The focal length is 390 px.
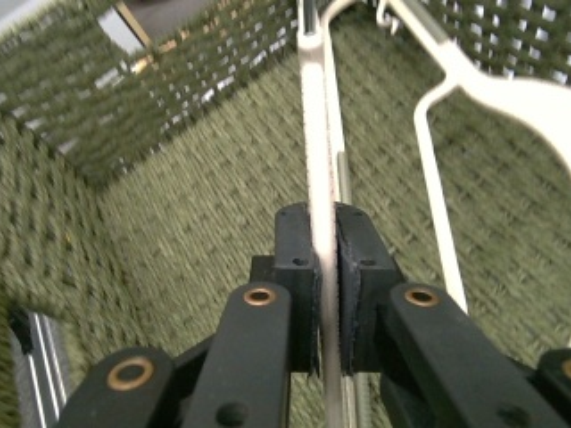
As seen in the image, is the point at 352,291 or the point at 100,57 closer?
the point at 352,291

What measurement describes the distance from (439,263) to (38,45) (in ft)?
0.829

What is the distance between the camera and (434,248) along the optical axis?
20.6cm

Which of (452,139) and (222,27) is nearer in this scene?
(452,139)

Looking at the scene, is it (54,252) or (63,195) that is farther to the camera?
(63,195)

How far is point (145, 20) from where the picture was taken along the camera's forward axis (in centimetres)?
158.7

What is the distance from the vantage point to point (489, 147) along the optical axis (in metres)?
0.220

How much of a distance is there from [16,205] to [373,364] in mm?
179

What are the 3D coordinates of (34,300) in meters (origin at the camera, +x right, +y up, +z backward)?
(-0.098, -0.034, -0.149)

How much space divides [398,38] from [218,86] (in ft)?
0.448

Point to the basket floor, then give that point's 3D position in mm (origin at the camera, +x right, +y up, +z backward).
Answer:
(195,214), at (-61, -1, -261)

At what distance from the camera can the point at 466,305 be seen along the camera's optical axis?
0.620 feet

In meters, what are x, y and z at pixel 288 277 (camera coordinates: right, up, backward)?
(0.000, -0.013, -0.077)

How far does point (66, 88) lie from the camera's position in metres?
0.238

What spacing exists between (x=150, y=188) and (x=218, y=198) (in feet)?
0.194

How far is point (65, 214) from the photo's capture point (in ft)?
0.719

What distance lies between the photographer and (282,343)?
59mm

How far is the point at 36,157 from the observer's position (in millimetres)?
230
